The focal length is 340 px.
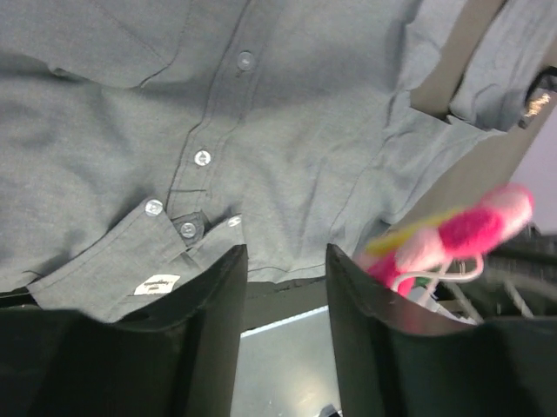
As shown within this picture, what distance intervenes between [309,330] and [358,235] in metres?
0.167

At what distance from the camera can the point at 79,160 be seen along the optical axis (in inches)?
7.38

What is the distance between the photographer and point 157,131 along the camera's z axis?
222 mm

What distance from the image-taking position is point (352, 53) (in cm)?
27.8

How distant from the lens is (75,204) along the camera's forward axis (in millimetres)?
196

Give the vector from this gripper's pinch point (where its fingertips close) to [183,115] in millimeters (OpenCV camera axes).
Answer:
(-64, -79, 66)

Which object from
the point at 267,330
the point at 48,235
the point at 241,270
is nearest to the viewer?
the point at 241,270

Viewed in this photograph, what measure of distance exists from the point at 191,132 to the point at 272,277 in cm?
19.5

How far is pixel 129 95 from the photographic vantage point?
196mm

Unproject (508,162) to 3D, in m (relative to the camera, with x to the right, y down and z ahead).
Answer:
(0.422, -0.088, 0.630)

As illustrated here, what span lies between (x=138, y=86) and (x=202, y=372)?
0.178 m

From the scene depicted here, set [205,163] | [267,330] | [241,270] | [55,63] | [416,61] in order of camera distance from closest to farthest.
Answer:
[241,270], [55,63], [205,163], [416,61], [267,330]

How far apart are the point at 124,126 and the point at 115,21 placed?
0.062 meters

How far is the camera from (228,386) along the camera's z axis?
0.101 m

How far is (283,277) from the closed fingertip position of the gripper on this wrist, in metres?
0.234

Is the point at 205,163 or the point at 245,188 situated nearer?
the point at 205,163

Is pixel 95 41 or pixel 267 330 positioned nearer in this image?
pixel 95 41

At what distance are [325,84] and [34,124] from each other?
0.195 metres

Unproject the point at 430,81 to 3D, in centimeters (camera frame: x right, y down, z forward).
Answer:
(16.0, -13.9, 36.5)

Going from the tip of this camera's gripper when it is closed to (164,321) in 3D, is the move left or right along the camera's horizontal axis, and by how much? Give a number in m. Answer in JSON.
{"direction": "left", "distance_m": 0.025}

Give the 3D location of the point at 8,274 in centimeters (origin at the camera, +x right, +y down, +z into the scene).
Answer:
(-16.5, 3.9, 20.1)

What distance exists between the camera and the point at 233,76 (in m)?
0.230

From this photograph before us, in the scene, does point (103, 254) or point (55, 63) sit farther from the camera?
point (103, 254)

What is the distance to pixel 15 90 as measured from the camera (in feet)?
0.521

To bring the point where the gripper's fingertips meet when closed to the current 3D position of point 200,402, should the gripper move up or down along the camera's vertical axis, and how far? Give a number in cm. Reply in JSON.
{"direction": "down", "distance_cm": 2.3}

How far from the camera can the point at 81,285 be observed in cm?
22.3

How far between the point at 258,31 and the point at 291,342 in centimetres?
40.6
